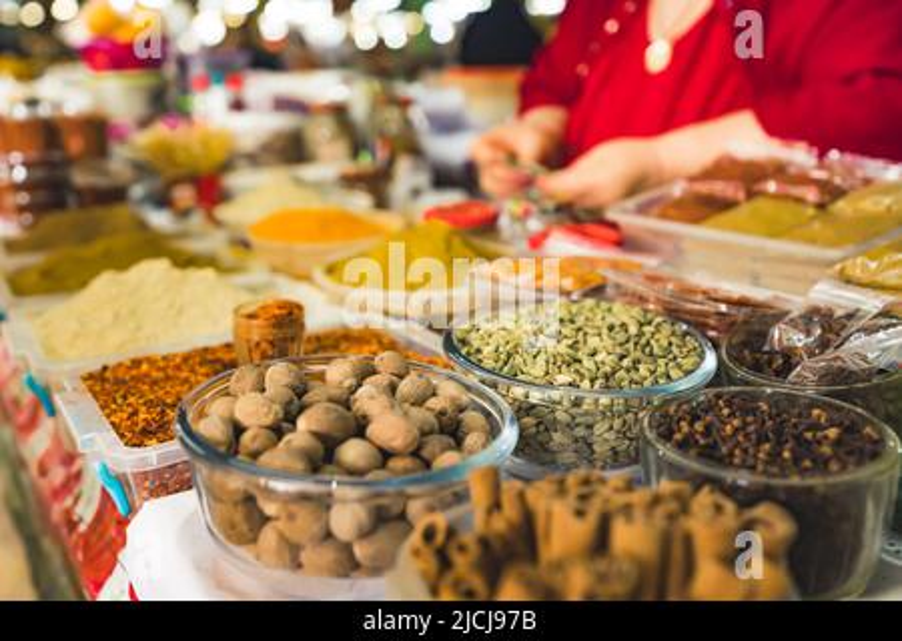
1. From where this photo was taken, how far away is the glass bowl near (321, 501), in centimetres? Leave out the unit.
70.4
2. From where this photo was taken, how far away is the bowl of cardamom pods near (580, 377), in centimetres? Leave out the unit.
83.2
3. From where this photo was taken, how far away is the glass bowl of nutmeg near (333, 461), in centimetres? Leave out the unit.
73.4
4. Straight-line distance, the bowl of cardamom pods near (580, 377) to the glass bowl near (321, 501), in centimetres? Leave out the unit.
20.3
